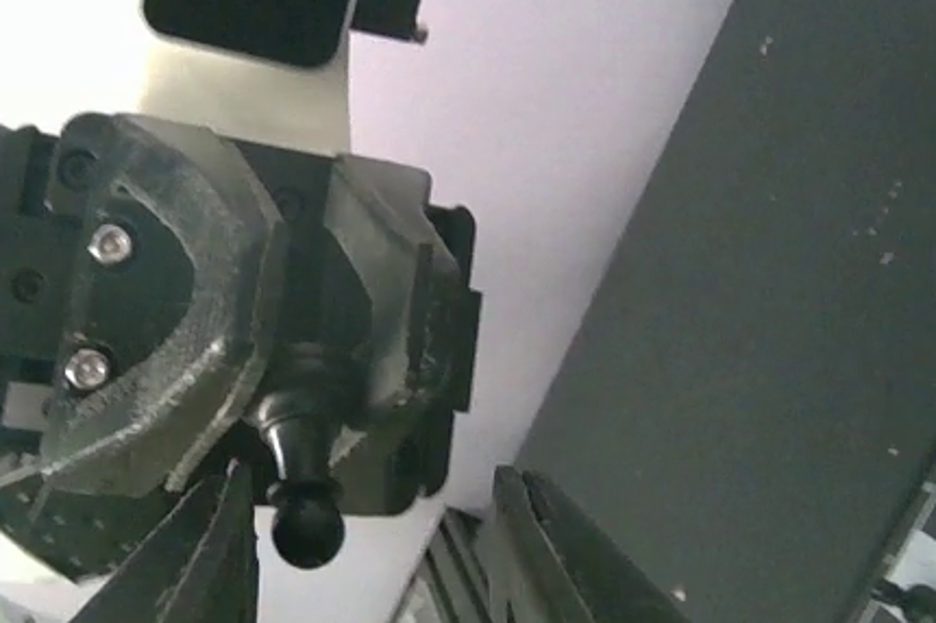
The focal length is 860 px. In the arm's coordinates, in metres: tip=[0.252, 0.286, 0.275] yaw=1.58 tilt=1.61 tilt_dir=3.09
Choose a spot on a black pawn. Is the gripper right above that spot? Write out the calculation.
Black pawn: pixel (299, 515)
Where the gripper would land: (373, 517)
Error right in the image ≈ -0.001 m
Error up in the image ≈ -0.003 m
Image right, in the arm's axes = (cos(yaw), sin(yaw)) = (cos(1.58), sin(1.58)) = (-0.009, 1.000)
Image up, in the arm's axes = (-sin(yaw), cos(yaw)) = (-1.000, -0.009)
Move = error right × image right + error up × image up = -0.001 × (-0.009, 1.000) + (-0.003) × (-1.000, -0.009) = (0.003, -0.001) m
New position = tip + move = (0.252, 0.286) + (0.003, -0.001) = (0.255, 0.285) m
Length of the move = √(0.003² + (-0.001)²) = 0.003 m
Lined up (within 0.02 m)? 0.003 < 0.02, so yes
